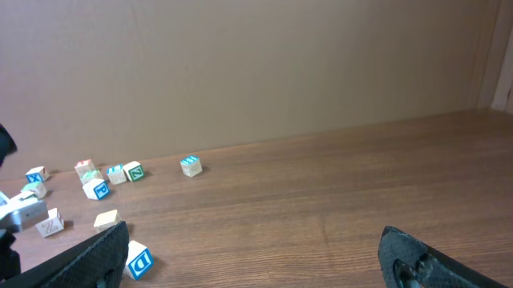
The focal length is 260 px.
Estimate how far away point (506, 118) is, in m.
0.546
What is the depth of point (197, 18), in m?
0.523
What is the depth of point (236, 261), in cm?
32.0
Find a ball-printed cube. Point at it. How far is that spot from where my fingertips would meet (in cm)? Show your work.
Where the fingertips would meet: pixel (253, 238), depth ≈ 9.5 cm
Ball-printed cube: pixel (97, 190), depth ≈ 50.1 cm
Ahead = object depth − fingertip depth = 50.1 − 9.5 = 40.6 cm
Right of the fingertips ≈ -30.4 cm
Down from the fingertips ≈ 5.8 cm
Total distance = √(ahead² + right² + down²) = √(40.6² + (-30.4)² + 5.8²) = 51.1 cm
